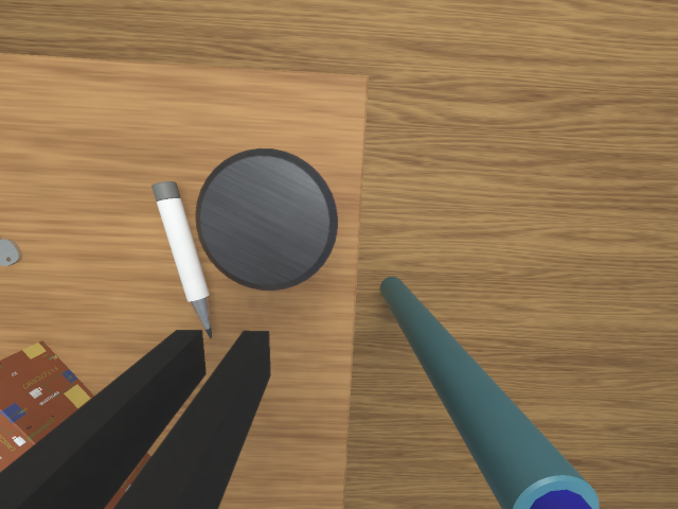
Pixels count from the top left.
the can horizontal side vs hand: Right.
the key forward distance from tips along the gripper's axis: 11.3 centimeters.
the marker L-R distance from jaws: Left by 7.3 centimeters.
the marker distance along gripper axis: 10.5 centimeters.
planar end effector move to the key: Left by 22.7 centimeters, up by 2.6 centimeters.
